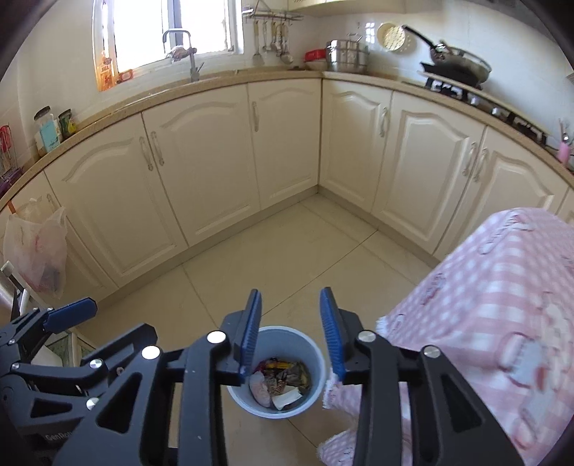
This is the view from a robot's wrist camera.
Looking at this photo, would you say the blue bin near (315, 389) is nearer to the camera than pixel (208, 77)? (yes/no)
Yes.

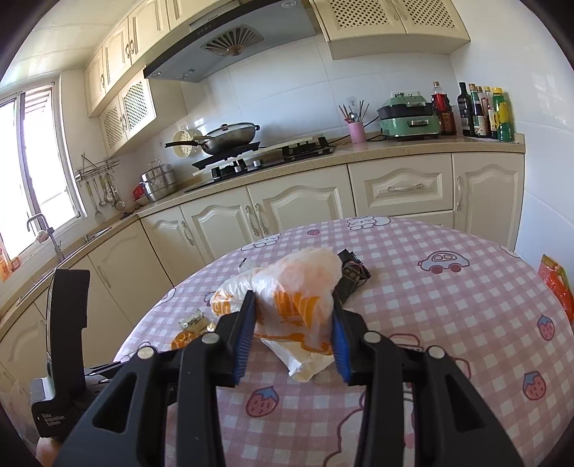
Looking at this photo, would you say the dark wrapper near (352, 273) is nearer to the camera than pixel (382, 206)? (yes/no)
Yes.

